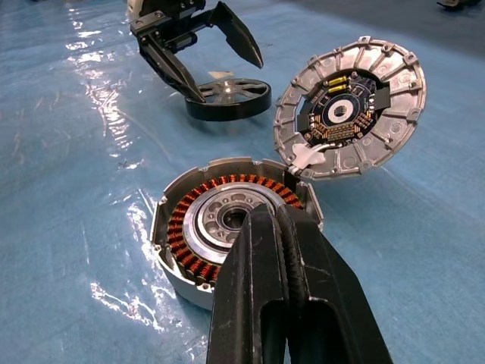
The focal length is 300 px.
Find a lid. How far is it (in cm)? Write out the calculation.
Location: (349, 111)
Endpoints: (275, 140), (424, 79)
Apparent span = √((424 - 275)² + (140 - 79)²) = 161 px
Actual span ≈ 9.0 cm
Distance = focal length · actual span / apparent span = 300 · 9.0 / 161 = 16.8 cm
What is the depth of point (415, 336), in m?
0.144
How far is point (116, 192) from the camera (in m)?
0.234
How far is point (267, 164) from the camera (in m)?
0.193
